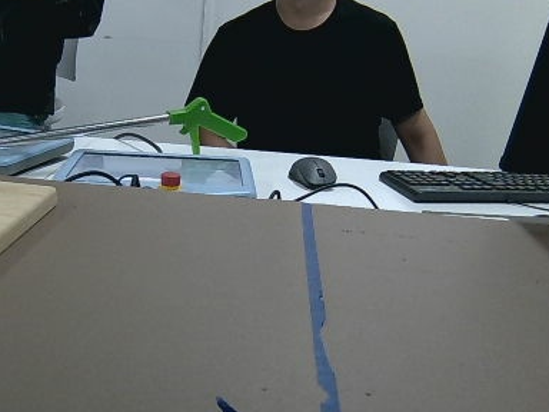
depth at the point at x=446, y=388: 37 cm
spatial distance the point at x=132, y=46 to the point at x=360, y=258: 216 cm
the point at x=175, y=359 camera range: 36 cm
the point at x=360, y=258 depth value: 54 cm
